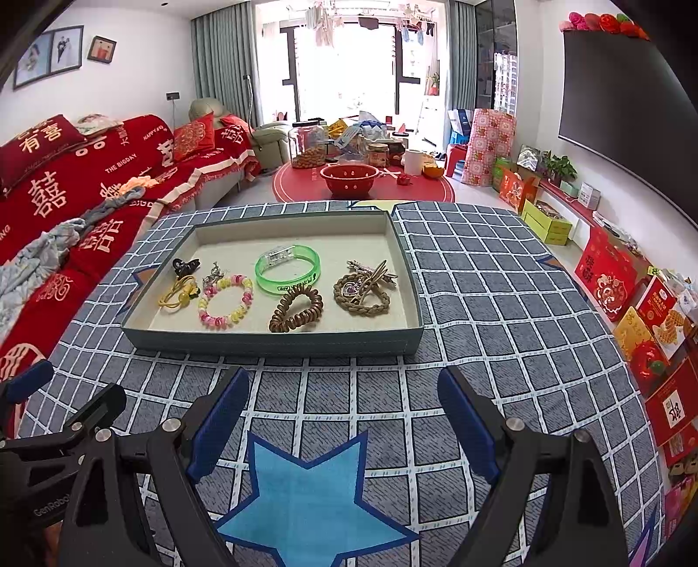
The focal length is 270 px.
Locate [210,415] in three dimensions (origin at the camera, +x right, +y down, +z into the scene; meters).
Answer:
(-0.041, 0.037, 0.071)

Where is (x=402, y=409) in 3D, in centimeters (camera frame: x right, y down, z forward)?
(4.5, 8.3, 18.3)

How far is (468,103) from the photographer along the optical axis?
2310 mm

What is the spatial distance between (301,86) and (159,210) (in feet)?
13.205

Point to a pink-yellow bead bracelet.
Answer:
[225,301]

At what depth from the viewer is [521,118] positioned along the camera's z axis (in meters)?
1.645

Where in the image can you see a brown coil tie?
(297, 310)

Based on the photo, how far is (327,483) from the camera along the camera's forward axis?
14.5cm

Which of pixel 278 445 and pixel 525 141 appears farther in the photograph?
pixel 525 141

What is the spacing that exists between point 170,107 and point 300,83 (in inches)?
99.45

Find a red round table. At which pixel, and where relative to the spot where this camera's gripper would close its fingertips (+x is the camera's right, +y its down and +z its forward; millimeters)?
(422, 190), offset (272, -397, 694)

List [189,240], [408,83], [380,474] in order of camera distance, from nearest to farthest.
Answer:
[380,474] < [189,240] < [408,83]

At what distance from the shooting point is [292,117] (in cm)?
383.7

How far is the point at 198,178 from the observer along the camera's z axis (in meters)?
1.285

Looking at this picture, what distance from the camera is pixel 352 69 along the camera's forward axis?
320.3 cm

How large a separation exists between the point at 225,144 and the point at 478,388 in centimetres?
221.7

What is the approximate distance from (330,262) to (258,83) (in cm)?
333.1

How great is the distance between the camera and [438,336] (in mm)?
233

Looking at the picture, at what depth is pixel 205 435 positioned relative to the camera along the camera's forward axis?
2.55 inches

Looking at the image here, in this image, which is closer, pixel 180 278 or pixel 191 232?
pixel 180 278

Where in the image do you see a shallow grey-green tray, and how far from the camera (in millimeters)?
(271, 343), 205 millimeters

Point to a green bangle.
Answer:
(288, 271)
